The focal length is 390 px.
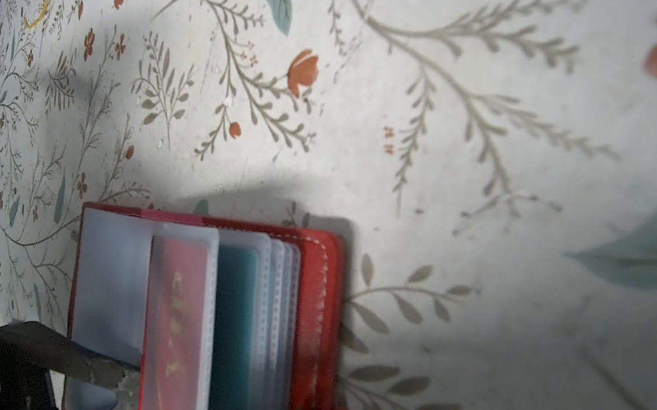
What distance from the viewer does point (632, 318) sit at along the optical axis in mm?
69

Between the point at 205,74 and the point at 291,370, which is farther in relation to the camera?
the point at 205,74

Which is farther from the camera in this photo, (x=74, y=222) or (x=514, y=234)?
(x=74, y=222)

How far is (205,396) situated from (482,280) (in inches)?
2.63

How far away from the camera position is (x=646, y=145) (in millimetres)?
70

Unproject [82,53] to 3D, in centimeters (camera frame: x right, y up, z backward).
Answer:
(-14.9, 8.6, -21.6)

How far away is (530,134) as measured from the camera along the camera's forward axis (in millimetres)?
79

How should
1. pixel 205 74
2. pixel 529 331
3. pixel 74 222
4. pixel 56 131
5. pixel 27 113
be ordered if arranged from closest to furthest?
pixel 529 331 < pixel 205 74 < pixel 74 222 < pixel 56 131 < pixel 27 113

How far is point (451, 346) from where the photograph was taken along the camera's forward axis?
8.3 centimetres

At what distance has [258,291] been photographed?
3.47 inches

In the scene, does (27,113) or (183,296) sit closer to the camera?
(183,296)

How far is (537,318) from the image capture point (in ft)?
0.248

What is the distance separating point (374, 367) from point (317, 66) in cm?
7.4

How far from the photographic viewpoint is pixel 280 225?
0.112 m

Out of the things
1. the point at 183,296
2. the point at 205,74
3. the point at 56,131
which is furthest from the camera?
the point at 56,131

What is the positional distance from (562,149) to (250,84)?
87 mm

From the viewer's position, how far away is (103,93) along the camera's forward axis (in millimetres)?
194

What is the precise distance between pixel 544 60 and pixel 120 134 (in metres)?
0.173

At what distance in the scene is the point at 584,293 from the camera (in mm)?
72

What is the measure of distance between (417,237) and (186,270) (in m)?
0.059

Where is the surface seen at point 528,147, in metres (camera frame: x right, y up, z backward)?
(0.036, 0.010, -0.079)

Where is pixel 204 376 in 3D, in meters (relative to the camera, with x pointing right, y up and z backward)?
(-0.031, -0.039, -0.090)

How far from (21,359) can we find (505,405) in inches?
6.70
